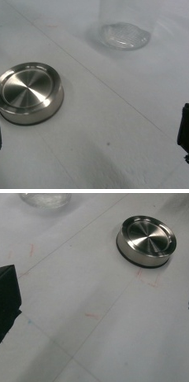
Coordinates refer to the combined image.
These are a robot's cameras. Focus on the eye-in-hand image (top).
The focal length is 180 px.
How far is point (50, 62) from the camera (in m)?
0.235
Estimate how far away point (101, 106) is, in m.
0.190
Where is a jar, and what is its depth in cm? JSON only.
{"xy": [126, 28], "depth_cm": 26.9}
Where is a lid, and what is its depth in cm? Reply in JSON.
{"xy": [29, 92], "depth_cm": 18.3}
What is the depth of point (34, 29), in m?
0.282
